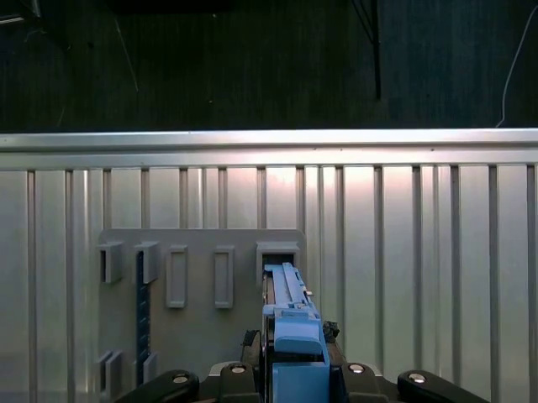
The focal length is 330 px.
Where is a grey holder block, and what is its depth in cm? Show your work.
Position in the image: (223, 252)
Opposite edges: (224, 246), (224, 308)
Span in pixels = 308 − 246 = 62 px
Real span ≈ 6.0 cm
Distance = focal length × real span ÷ span in pixels = 330 × 6.0 ÷ 62 = 31.9 cm
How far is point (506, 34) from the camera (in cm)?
119.5
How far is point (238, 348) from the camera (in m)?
0.330
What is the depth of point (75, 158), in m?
0.338
